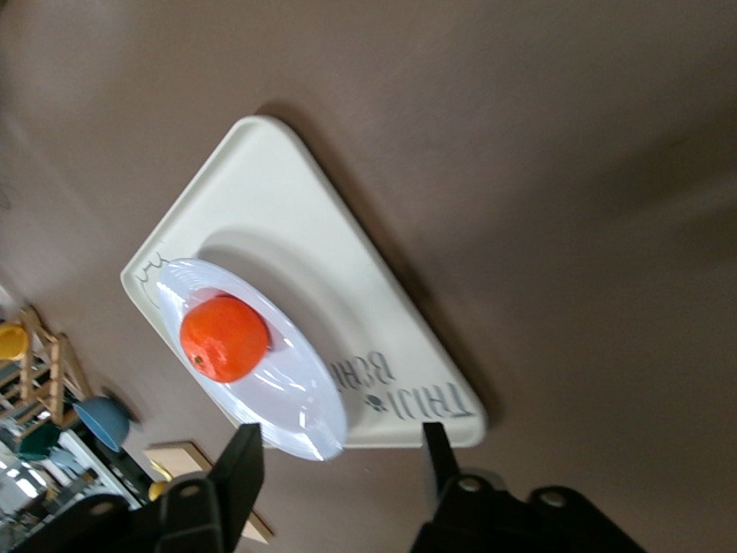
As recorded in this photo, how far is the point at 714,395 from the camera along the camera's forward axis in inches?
8.24

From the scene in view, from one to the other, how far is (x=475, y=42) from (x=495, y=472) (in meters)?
0.295

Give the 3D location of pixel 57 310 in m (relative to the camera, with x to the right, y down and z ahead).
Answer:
(-0.589, 0.060, 0.828)

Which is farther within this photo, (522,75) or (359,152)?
(359,152)

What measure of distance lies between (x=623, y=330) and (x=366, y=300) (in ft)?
0.509

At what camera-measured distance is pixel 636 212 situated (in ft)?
0.610

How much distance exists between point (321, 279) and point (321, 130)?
0.354ft

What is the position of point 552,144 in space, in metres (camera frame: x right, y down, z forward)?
(0.077, -0.057, 0.190)

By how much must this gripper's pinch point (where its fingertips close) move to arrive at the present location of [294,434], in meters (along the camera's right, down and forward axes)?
(-0.063, 0.091, 0.263)

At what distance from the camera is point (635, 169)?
17.8cm

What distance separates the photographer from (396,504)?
460mm

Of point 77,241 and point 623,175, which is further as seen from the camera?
point 77,241

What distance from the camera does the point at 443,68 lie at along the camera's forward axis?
19.8 cm

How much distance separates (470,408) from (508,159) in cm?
17.5

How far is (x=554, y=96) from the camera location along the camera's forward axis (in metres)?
0.179

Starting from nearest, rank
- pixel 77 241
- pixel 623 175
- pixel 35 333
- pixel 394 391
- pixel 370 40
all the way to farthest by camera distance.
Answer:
pixel 623 175 → pixel 370 40 → pixel 394 391 → pixel 77 241 → pixel 35 333

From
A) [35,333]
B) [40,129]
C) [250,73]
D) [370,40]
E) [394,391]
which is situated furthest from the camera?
[35,333]

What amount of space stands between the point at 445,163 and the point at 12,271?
0.970m

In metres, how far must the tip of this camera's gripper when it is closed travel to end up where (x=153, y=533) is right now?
0.073

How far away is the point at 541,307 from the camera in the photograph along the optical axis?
0.776 feet

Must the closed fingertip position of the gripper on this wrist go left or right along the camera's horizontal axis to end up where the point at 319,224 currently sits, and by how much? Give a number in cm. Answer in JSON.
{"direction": "left", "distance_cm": 2.3}

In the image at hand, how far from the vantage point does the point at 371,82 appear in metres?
0.221

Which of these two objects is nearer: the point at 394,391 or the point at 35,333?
the point at 394,391

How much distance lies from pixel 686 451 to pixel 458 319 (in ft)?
0.451

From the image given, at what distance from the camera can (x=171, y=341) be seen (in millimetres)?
540

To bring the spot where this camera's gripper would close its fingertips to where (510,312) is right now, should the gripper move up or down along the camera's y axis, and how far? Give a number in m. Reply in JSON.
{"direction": "up", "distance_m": 0.040}

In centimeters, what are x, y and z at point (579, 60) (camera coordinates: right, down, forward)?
(7.9, -8.3, 16.8)
